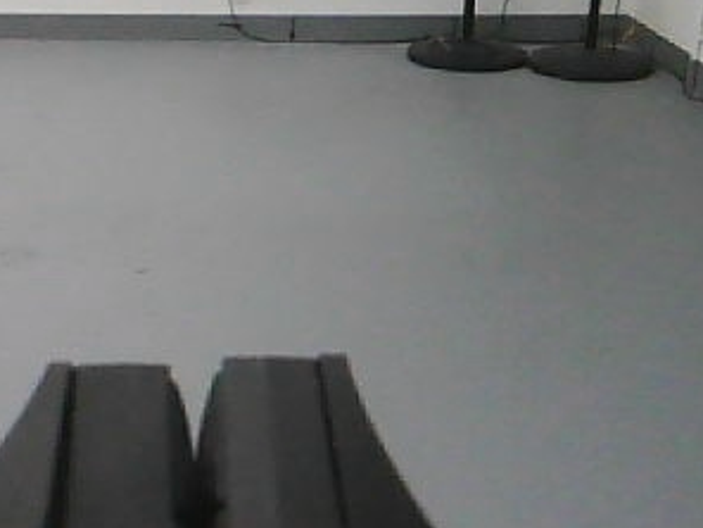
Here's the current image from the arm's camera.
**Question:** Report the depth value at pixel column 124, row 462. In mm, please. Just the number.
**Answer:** 116

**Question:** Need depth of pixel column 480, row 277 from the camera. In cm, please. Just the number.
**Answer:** 245.1

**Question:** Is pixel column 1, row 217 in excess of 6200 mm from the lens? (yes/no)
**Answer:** no

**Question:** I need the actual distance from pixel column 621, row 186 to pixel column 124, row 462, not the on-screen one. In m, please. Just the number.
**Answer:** 2.953

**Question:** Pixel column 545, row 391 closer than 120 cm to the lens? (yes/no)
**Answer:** no

